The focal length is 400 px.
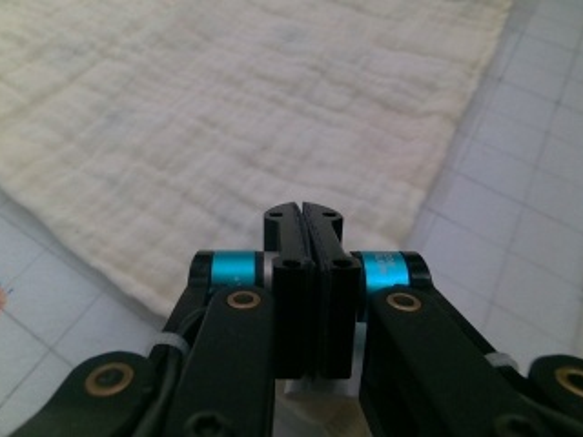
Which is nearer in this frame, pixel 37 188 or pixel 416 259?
pixel 416 259

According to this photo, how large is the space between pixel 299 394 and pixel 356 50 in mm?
148

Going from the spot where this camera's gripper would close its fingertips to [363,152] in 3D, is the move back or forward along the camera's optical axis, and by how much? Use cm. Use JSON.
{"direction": "forward", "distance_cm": 3.2}

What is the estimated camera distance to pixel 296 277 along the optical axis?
0.076 meters

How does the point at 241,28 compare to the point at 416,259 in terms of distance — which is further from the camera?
the point at 241,28

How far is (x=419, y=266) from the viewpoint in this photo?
3.22 inches

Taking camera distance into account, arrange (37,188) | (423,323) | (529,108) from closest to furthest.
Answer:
(423,323), (37,188), (529,108)

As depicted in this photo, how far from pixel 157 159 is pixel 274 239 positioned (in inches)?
2.48

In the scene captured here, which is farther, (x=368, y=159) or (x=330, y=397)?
(x=368, y=159)

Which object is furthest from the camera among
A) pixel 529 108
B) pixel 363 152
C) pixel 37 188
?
pixel 529 108

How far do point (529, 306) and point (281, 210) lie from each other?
0.262 ft

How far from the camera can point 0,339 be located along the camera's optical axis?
0.322 ft

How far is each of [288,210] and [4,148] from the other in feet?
0.349

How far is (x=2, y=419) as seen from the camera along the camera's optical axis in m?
0.089

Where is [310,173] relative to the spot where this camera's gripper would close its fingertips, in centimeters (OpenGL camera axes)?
(0.6, 2.3, -2.4)

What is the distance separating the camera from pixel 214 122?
0.146 metres

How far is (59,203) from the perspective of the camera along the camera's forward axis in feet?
0.398

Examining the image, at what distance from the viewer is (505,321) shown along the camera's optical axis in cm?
11.7

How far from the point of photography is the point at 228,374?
53mm

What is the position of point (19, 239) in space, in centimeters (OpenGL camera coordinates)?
(-8.3, -0.6, -11.3)

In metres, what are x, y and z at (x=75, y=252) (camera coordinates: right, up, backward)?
(-0.064, -0.010, -0.113)

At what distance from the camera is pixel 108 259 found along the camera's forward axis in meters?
0.113

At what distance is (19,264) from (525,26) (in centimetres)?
23.7

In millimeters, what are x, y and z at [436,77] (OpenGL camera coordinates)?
(61, 60, -172)

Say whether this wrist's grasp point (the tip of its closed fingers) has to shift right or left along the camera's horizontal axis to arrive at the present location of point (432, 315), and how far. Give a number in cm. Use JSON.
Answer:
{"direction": "right", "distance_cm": 2.3}

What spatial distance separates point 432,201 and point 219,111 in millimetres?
83

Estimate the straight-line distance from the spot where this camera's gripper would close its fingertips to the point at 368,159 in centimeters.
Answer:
4.9
